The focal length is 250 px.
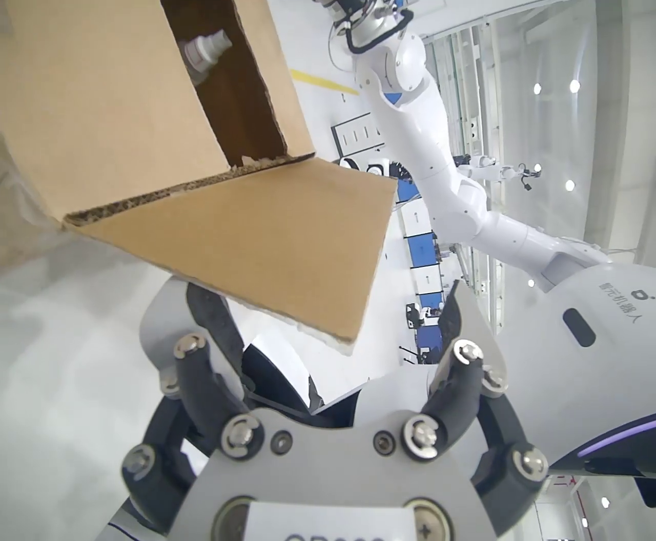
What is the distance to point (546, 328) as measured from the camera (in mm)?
343

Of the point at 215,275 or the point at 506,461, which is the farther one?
the point at 215,275

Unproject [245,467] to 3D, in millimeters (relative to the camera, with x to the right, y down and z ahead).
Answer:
(-20, 45, 53)

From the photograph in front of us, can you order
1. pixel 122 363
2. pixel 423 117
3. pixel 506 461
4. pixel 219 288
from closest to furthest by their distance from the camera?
pixel 506 461
pixel 219 288
pixel 122 363
pixel 423 117

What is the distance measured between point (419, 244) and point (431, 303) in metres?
1.599

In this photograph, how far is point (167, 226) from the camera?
11.2 cm

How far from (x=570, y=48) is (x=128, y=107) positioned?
6588 millimetres

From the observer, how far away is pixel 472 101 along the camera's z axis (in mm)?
5312

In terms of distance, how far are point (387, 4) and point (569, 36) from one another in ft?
20.616

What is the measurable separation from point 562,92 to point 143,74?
666.4 centimetres

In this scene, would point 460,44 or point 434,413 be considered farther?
point 460,44

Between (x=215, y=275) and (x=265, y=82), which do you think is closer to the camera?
(x=215, y=275)

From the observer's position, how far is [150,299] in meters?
0.259

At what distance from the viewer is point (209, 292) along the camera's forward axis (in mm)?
102

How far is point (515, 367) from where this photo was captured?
1.137ft

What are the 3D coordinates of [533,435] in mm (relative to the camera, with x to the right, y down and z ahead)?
(269, 222, 305)

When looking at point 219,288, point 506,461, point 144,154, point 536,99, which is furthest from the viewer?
point 536,99

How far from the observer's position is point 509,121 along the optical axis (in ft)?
16.234

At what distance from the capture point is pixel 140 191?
0.403ft

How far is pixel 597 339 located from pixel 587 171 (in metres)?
6.127

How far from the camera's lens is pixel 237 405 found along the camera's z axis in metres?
0.069

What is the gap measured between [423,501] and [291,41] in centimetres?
306.0

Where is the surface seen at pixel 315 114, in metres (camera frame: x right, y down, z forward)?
(-0.177, -1.599, 2.464)
